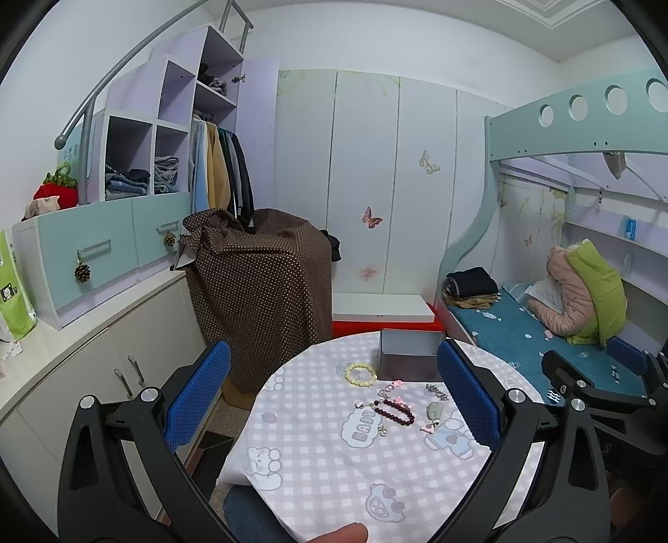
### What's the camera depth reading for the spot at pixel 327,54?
Around 121 cm

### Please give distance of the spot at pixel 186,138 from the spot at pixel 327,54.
Around 105 cm

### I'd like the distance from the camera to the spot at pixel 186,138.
Around 88 cm

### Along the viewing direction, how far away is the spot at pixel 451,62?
Around 118 cm

